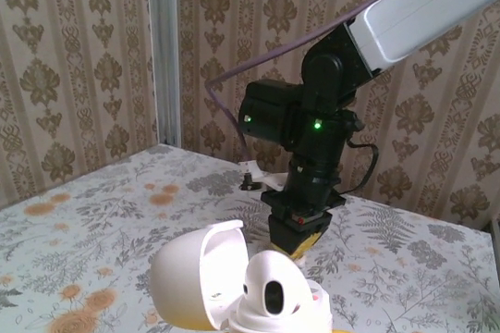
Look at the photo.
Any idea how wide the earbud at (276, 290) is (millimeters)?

12 mm

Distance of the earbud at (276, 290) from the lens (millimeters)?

67 mm

